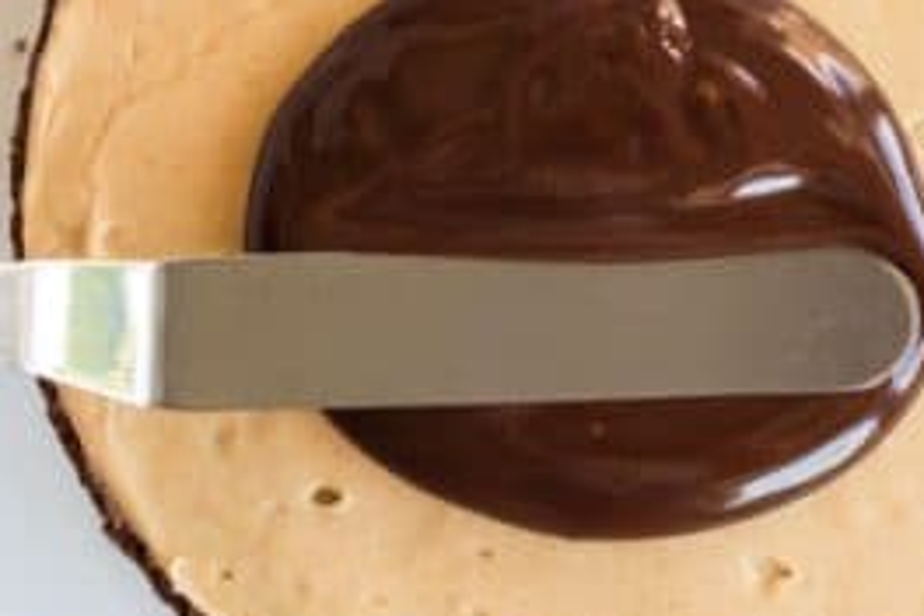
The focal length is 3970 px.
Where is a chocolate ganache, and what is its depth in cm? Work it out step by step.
Pixel: (600, 173)
Edge pixels: (369, 12), (873, 439)
Apparent size = √((873 - 369)² + (439 - 12)²) = 661 px
True size ≈ 7.6 cm
Distance = focal length · true size / apparent size = 3970 · 7.6 / 661 = 45.6 cm
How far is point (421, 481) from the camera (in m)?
0.464
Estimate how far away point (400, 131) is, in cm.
46.0
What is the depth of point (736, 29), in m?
0.461
